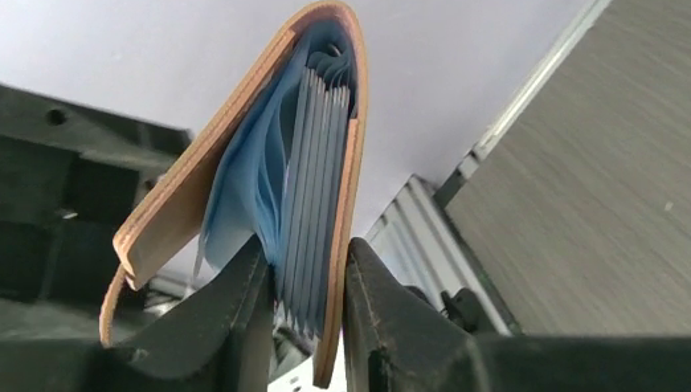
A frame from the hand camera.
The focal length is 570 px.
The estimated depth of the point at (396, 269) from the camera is 29.0in.
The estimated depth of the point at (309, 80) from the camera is 5.0in.
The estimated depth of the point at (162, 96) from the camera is 25.4in.
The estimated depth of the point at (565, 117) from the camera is 23.3in.
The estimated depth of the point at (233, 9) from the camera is 24.0in.
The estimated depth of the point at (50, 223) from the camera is 9.8in.
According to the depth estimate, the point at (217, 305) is 3.7in from the camera.
